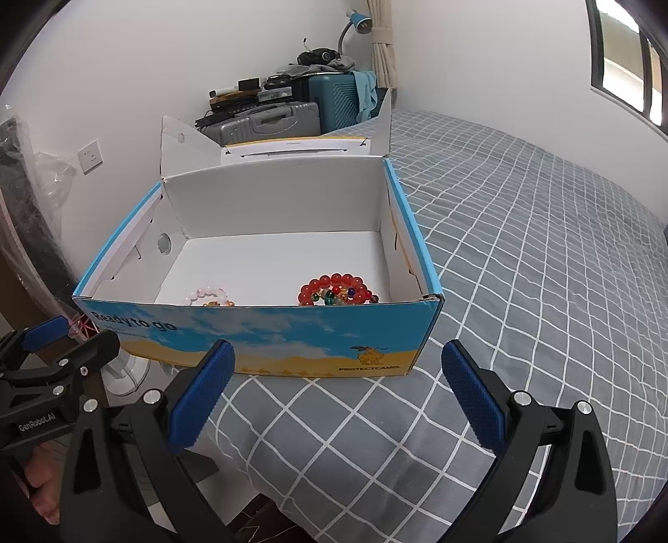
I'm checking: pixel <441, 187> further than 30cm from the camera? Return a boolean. True
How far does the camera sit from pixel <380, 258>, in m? Pixel <380, 258> sits 0.341m from the camera.
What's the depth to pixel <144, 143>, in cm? The range from the camera to pixel <144, 143> is 65.0cm.
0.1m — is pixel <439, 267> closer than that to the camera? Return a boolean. False
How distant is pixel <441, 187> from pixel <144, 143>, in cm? The actual distance between pixel <144, 143> and pixel <441, 187> is close to 100.7cm.
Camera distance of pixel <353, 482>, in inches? Pixel <353, 482> is at a depth of 6.1in.
